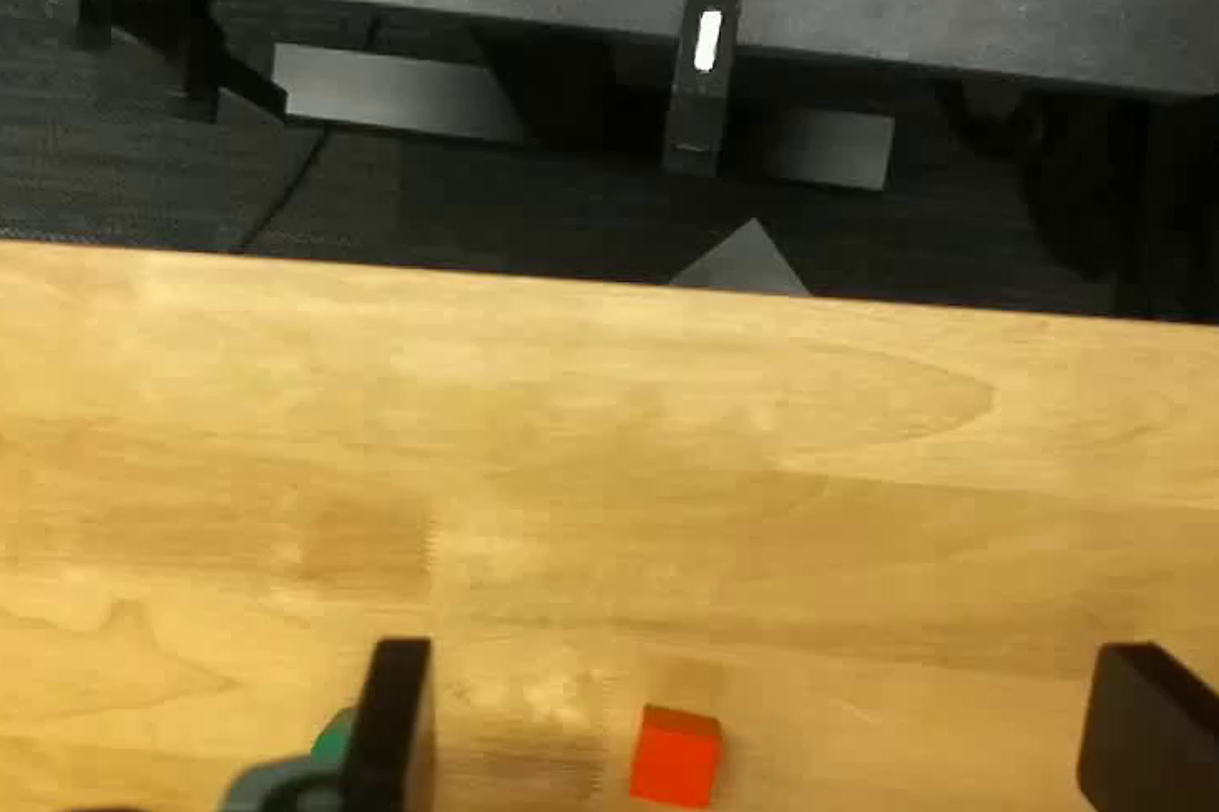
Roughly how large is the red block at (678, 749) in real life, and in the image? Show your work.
True span ~ 4.0 cm
Edges: (667, 806), (686, 710)
Span in pixels = sqrt((686 - 667)**2 + (806 - 710)**2) = 98 px
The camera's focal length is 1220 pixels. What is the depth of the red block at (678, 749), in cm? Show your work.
Distance from the camera = focal length * true span / span in pixels = 1220 * 4.0 / 98 = 49.8 cm
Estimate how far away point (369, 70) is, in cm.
121.4
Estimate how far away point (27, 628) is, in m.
0.56
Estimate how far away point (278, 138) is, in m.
1.34
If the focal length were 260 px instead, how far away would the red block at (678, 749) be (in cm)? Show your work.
Distance from the camera = focal length * true span / span in pixels = 260 * 4.0 / 98 = 10.6 cm
